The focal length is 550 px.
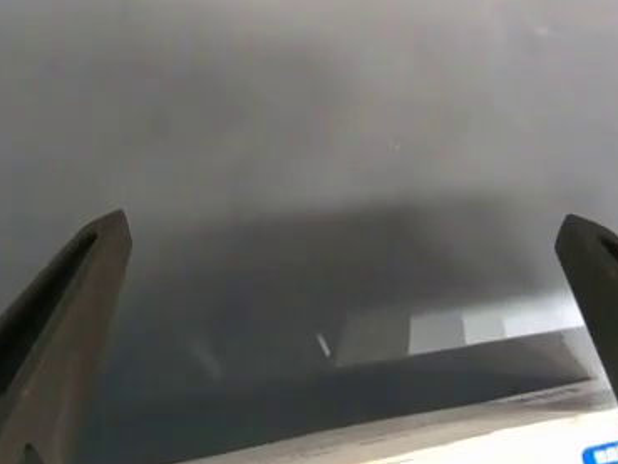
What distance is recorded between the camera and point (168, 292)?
15.8 cm

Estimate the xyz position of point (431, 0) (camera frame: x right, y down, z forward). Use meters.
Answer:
(0.047, -0.088, 0.214)

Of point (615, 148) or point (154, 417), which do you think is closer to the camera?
point (154, 417)

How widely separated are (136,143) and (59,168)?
0.076 ft

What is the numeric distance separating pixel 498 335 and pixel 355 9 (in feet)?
0.412

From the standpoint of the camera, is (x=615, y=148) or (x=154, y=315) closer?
(x=154, y=315)

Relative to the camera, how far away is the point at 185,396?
153 millimetres

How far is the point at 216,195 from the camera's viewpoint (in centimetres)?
16.9

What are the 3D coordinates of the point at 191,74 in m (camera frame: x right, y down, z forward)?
(-0.038, -0.050, 0.179)

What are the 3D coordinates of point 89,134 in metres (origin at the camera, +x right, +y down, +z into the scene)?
(-0.065, -0.029, 0.165)

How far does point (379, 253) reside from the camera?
17.6cm

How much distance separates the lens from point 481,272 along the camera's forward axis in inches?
7.17

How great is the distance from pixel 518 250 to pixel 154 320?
0.121 m

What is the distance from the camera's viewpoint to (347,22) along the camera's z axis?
0.658ft

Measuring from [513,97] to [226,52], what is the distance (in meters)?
0.106

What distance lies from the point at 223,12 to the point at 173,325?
0.350ft

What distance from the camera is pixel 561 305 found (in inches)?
7.38

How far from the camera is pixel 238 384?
0.516ft

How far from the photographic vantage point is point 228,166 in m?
0.172
